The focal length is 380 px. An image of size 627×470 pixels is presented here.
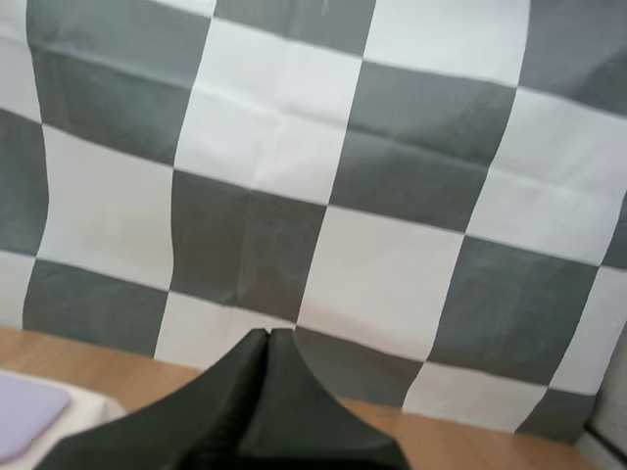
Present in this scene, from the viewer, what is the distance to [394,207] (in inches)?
15.53

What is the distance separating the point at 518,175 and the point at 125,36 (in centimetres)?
41.7

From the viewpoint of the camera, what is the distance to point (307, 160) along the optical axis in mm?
376

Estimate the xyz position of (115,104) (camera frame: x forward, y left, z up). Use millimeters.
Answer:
(365, 194, 131)

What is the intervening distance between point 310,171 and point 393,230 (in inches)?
4.25

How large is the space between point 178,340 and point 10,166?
0.263 meters

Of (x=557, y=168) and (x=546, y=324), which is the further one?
(x=546, y=324)

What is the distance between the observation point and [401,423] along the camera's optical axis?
0.457m

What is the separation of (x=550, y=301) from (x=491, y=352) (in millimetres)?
89

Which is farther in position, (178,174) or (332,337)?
(332,337)

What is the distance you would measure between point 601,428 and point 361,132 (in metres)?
0.469

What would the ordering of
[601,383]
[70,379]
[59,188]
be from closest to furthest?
[70,379]
[59,188]
[601,383]

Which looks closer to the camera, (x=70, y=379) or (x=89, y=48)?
(x=89, y=48)

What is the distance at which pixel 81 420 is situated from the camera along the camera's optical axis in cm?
25.2

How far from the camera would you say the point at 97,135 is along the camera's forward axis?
0.377 m

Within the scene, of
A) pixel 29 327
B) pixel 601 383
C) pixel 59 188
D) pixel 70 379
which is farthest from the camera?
pixel 601 383

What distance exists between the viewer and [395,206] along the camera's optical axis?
0.395 metres

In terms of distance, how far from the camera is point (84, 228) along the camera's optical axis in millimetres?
422

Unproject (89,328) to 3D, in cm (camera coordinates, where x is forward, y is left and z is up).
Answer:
(44.3, 26.6, -10.6)

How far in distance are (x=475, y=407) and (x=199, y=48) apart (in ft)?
1.704

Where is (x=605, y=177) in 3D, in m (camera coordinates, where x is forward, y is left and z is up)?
(0.404, -0.312, 0.066)

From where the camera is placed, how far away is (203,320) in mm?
447

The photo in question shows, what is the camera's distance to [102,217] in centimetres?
41.4
